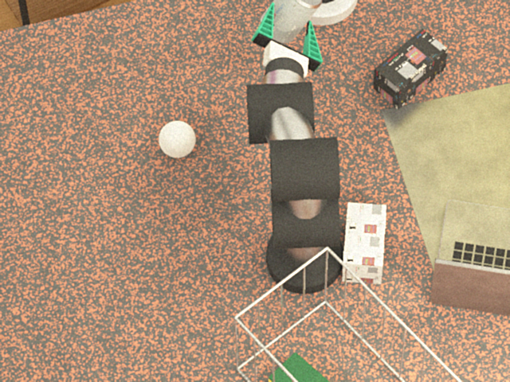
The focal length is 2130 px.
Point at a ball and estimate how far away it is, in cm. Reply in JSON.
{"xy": [177, 139], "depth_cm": 392.6}
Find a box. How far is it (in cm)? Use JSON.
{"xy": [364, 242], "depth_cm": 380.2}
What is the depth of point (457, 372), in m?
3.749
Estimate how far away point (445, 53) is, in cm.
401.8
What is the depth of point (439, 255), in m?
3.853
